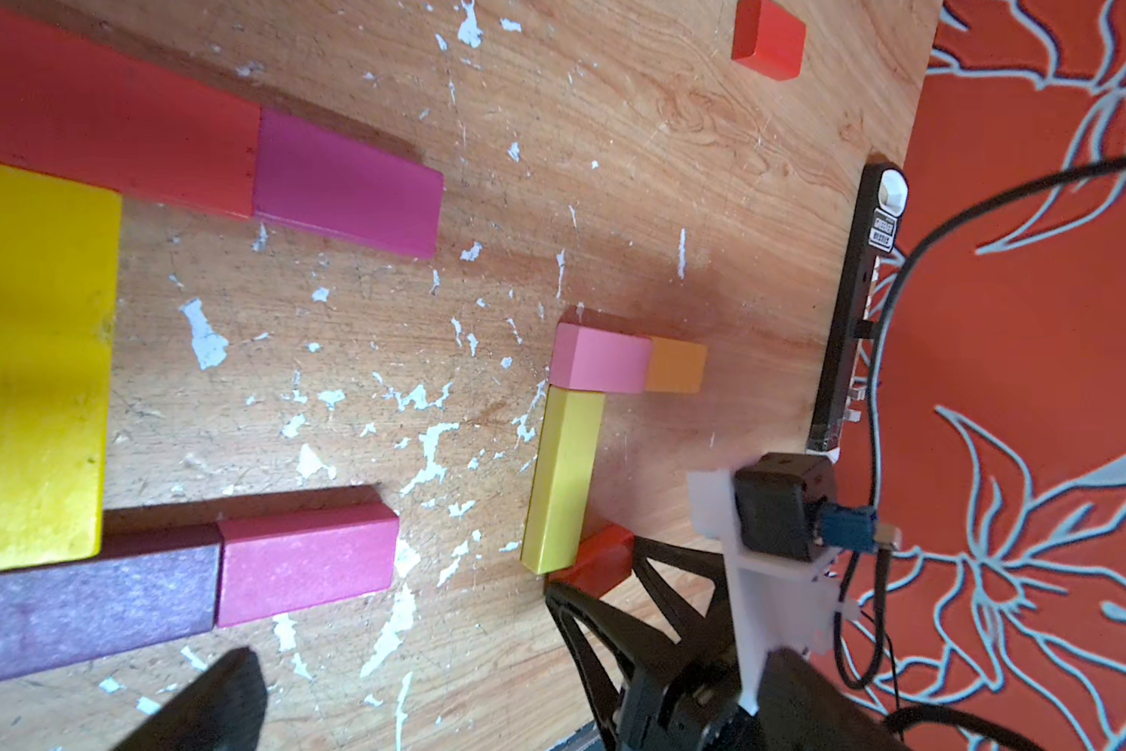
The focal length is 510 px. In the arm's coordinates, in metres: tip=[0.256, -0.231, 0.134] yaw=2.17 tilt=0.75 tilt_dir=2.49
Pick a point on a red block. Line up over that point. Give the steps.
Red block: at (97, 127)
Going straight down, the gripper lands at: (294, 474)
Offset right in the picture ≈ -0.039 m
Offset up in the picture ≈ 0.098 m
Picture right, in the arm's axes = (cos(yaw), sin(yaw)) = (cos(2.17), sin(2.17)) = (-0.564, 0.826)
Picture up, in the arm's axes = (-sin(yaw), cos(yaw)) = (-0.826, -0.564)
Move = offset right × picture right + offset up × picture up = -0.039 × (-0.564, 0.826) + 0.098 × (-0.826, -0.564) = (-0.059, -0.087) m
Target = tip + move = (0.256, -0.231) + (-0.059, -0.087) = (0.197, -0.318) m
Distance to move = √((-0.059)² + (-0.087)²) = 0.105 m
Lined up before the move (within 0.02 m)? 0.105 ≥ 0.02, so no
